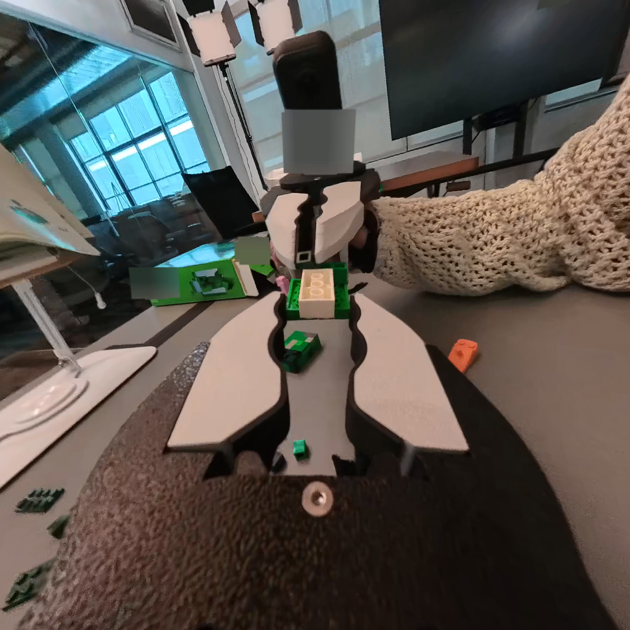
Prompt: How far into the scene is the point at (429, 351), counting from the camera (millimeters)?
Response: 91

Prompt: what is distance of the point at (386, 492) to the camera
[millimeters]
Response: 51

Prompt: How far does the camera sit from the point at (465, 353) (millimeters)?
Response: 217

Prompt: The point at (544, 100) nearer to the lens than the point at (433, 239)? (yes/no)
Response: No

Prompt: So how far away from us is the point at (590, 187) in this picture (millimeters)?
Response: 223

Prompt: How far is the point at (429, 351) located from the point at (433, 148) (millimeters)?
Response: 4197

